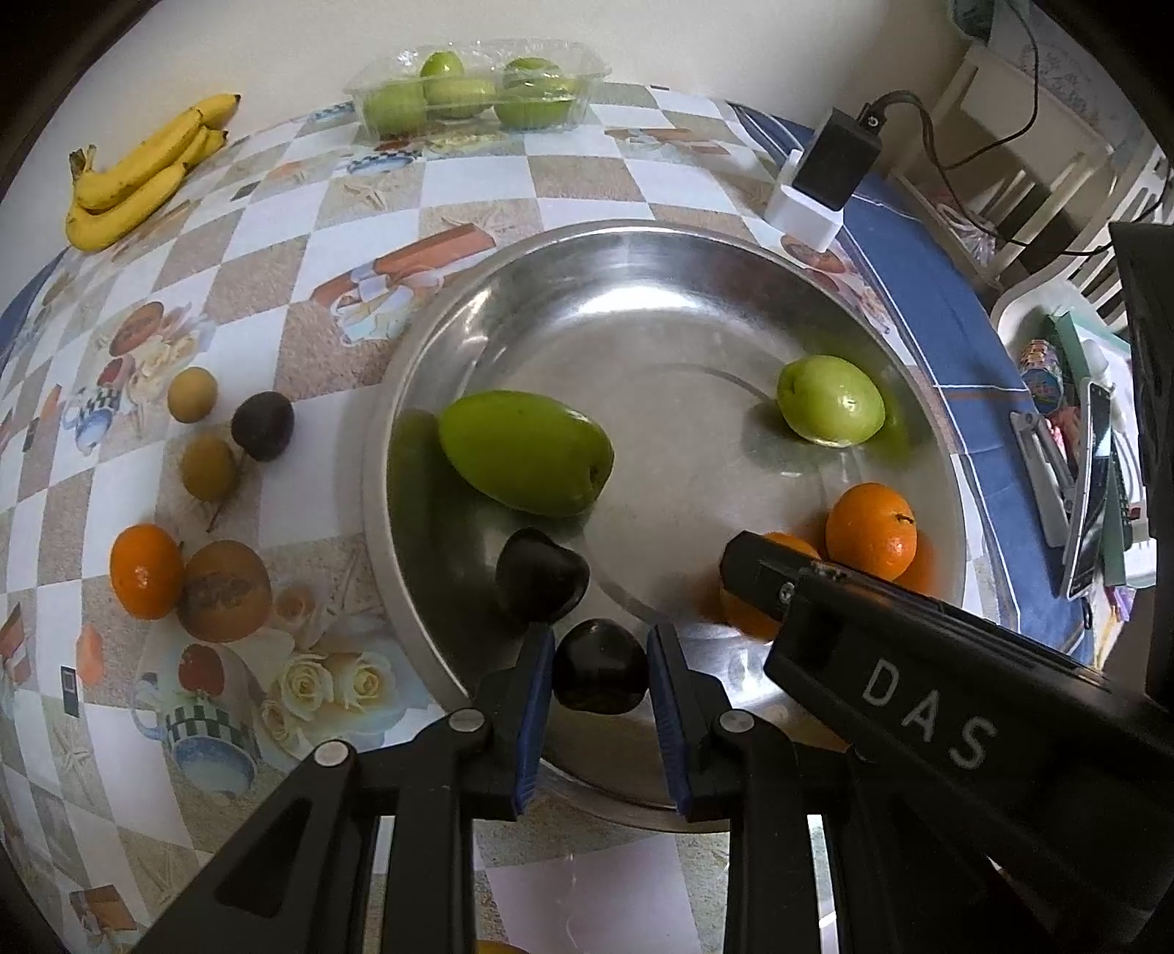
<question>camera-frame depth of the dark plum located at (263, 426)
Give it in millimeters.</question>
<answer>133 millimeters.</answer>
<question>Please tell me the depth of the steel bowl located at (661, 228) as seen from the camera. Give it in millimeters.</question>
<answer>169 millimeters.</answer>
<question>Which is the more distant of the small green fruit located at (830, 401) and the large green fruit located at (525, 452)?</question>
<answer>The small green fruit.</answer>
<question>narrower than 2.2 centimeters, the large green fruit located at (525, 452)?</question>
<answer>No.</answer>
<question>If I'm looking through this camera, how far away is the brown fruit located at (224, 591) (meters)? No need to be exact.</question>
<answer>0.13 meters.</answer>
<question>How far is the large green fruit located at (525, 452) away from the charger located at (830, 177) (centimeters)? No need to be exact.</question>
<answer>27 centimeters.</answer>
